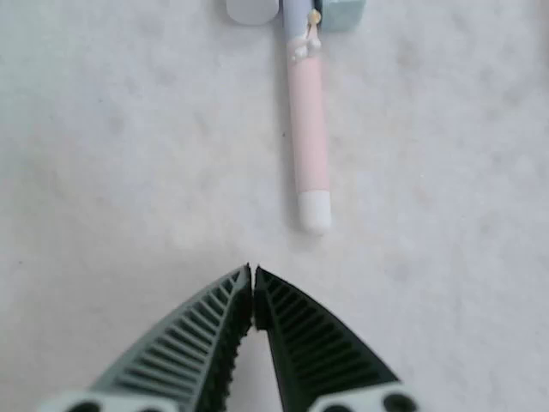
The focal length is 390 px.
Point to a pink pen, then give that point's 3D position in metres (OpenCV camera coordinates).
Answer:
[310, 138], at (0.013, -0.025, 0.139)

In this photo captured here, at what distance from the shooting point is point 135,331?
0.14 meters

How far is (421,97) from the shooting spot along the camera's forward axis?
14.5 centimetres

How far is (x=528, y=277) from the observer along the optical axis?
131mm

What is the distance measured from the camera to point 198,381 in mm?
83

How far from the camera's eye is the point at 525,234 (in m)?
0.13

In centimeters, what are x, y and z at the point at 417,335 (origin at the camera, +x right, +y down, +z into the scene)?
(4.8, 4.3, 13.1)

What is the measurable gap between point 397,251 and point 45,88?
6.18 inches

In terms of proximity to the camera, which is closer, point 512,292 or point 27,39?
point 512,292

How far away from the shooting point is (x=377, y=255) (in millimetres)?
137

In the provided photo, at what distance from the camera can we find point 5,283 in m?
0.15

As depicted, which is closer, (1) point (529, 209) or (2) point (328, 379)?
(2) point (328, 379)

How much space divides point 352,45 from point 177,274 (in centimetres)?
11.0

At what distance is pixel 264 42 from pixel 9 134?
4.43 inches

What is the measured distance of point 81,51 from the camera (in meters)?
0.17

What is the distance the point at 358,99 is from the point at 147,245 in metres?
0.10

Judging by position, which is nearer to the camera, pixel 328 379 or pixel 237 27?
pixel 328 379

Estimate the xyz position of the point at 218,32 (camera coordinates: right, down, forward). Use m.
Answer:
(-0.023, -0.072, 0.159)
